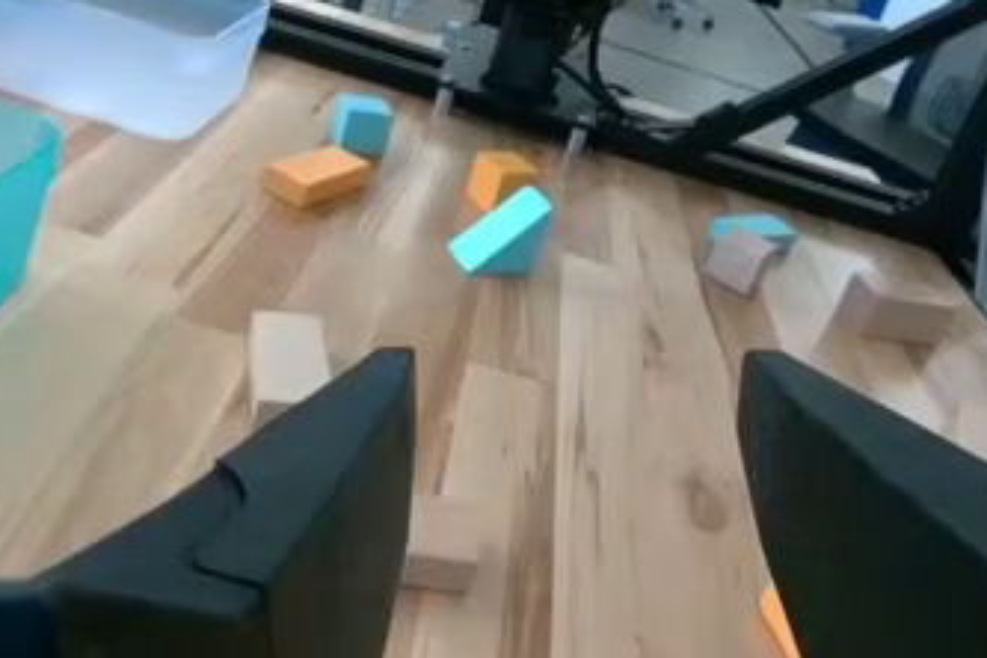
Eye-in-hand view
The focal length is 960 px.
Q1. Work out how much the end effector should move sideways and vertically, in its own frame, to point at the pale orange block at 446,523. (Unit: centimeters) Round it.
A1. It's 3 centimeters to the left and 15 centimeters down.

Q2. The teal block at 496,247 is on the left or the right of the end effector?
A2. Left, judging by the image.

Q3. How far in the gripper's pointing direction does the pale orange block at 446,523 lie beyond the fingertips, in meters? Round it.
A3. Around 0.18 meters to go.

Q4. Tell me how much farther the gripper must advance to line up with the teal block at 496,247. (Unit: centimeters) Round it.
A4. 38 centimeters ahead.

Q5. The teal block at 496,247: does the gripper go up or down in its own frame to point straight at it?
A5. To aim directly at the teal block at 496,247, the end effector must shift, in its own frame, down.

